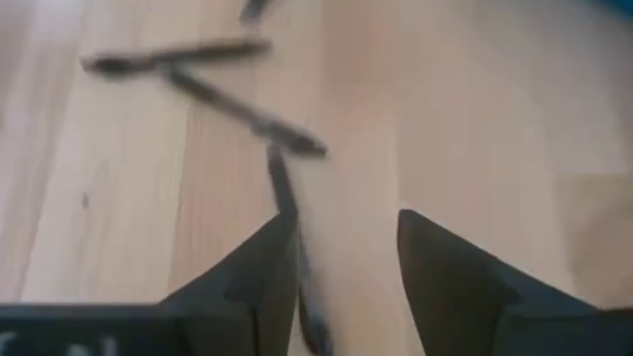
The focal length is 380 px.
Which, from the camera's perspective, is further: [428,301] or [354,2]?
[354,2]

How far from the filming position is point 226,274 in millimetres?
65

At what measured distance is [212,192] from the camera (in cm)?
24.6

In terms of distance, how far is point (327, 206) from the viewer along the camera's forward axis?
0.237 m

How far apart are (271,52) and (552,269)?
227 millimetres

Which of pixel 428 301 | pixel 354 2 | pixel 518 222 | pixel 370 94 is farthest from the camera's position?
pixel 354 2

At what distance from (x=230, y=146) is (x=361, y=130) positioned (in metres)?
0.088

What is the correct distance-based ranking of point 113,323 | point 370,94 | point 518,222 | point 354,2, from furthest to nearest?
point 354,2 → point 370,94 → point 518,222 → point 113,323

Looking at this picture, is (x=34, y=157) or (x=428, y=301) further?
(x=34, y=157)

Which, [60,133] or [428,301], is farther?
[60,133]

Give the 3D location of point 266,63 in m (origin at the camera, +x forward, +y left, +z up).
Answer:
(0.272, 0.036, 0.083)

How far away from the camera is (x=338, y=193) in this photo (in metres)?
0.239

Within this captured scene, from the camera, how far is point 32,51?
293mm

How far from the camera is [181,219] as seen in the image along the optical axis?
24.2cm

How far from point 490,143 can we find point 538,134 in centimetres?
3.1

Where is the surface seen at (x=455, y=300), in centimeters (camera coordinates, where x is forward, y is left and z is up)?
(7.3, -2.7, -2.3)

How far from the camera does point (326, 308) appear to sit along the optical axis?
0.220 meters

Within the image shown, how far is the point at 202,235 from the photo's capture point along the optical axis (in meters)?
0.238

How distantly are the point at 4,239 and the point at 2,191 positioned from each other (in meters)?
0.035

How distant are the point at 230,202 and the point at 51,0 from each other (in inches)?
9.44

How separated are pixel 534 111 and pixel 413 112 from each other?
0.255ft

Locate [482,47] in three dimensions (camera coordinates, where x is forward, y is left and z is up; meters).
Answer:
(0.262, -0.116, 0.091)

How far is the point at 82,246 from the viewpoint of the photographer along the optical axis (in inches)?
9.54
